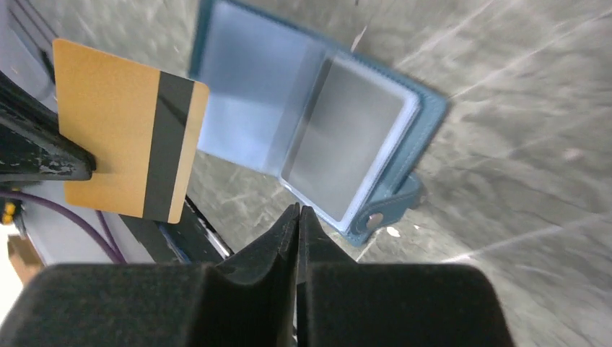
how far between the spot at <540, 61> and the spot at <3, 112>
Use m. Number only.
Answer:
0.215
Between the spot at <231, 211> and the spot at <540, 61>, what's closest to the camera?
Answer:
spot at <540, 61>
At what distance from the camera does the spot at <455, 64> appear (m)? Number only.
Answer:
0.151
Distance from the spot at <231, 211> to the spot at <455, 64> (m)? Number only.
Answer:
0.208
